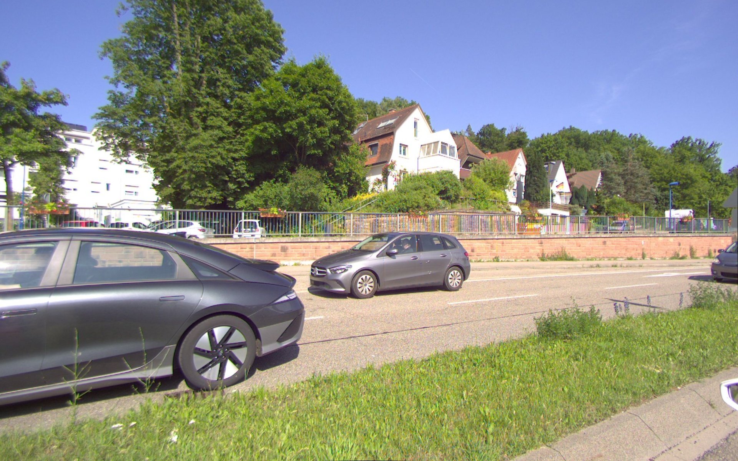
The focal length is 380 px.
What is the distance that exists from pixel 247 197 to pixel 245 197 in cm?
31

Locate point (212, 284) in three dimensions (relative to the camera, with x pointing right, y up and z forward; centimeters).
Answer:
(-156, -48, 371)

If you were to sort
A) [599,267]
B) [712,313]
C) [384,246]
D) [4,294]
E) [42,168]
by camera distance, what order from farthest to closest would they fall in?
1. [599,267]
2. [42,168]
3. [384,246]
4. [712,313]
5. [4,294]

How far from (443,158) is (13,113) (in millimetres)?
30054

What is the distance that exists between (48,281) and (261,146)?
2546 cm

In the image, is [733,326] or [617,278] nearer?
[733,326]

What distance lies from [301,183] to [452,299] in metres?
16.7

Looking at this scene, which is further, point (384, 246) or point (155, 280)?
point (384, 246)

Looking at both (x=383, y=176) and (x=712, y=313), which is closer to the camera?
(x=712, y=313)

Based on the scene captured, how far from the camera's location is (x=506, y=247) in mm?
19775

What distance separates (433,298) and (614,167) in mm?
75414

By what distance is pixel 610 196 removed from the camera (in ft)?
205

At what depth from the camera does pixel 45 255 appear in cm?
329

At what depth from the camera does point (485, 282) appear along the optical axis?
11420mm

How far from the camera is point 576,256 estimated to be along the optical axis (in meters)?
21.3

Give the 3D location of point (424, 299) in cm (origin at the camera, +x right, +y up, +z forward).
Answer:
(116, -139, 834)

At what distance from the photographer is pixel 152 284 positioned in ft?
10.5

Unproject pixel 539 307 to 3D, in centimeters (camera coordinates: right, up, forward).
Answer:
(339, -144, 765)

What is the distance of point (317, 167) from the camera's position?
29.4 metres

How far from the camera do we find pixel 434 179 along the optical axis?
26.4 metres

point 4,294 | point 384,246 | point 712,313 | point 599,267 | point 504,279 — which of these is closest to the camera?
point 4,294

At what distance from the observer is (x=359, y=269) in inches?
343

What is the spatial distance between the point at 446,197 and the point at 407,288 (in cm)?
1786
